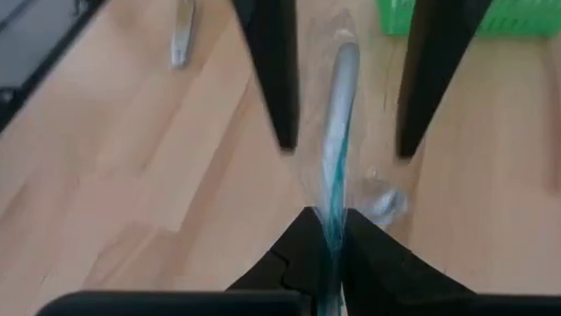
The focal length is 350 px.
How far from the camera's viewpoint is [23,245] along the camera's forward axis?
0.244 meters

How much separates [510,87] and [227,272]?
0.222m

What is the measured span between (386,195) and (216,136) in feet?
0.419

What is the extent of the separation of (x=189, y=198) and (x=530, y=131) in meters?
0.224

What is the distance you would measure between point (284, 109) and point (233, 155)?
151mm

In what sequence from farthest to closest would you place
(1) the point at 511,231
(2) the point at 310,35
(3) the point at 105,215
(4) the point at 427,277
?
(2) the point at 310,35 → (3) the point at 105,215 → (1) the point at 511,231 → (4) the point at 427,277

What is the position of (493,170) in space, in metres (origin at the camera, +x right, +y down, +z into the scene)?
(0.129, 0.008, 0.203)

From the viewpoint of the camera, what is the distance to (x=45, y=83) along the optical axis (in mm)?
327

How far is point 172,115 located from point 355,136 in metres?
0.142

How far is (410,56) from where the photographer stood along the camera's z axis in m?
0.096

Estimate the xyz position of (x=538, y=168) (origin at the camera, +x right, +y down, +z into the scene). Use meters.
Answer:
(0.154, 0.006, 0.198)

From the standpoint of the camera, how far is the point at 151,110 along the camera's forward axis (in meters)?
0.284

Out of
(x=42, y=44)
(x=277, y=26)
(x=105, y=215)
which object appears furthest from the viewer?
(x=42, y=44)

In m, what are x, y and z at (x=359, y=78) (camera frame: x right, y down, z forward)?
(0.060, -0.060, 0.259)

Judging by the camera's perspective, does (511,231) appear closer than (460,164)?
Yes

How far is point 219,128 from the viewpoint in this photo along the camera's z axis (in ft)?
0.856

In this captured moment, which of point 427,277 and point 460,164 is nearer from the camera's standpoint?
point 427,277

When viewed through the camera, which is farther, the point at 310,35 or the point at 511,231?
the point at 310,35

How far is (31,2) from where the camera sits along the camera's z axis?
1.324 ft

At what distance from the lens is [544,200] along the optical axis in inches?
7.43

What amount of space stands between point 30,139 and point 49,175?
46mm

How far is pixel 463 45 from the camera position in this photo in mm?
85

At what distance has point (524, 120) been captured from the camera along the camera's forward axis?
0.215 meters
